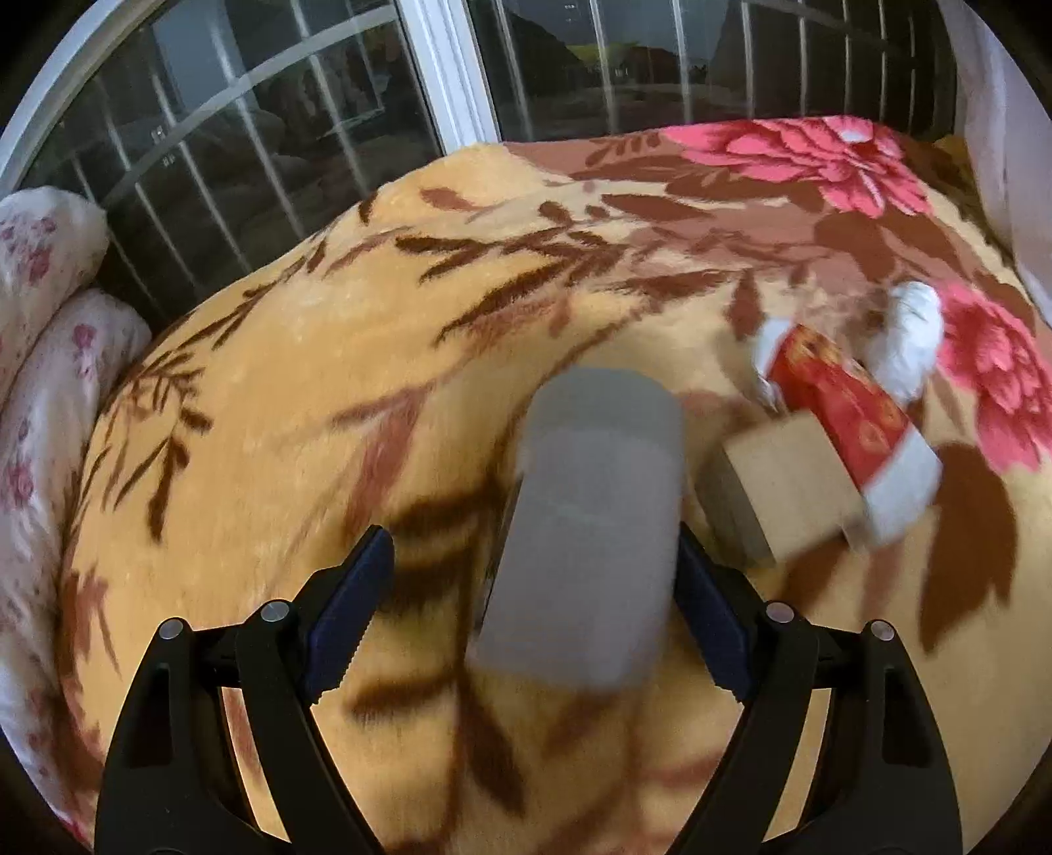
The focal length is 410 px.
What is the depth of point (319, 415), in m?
0.181
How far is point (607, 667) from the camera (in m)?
0.069
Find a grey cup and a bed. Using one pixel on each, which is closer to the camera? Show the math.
Grey cup: pixel (586, 527), depth ≈ 8.3 cm
Bed: pixel (296, 395), depth ≈ 19.5 cm
Comparison: 8.3 < 19.5
Answer: grey cup
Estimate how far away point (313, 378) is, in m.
0.200
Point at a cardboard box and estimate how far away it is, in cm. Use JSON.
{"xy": [783, 494], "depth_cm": 9.1}
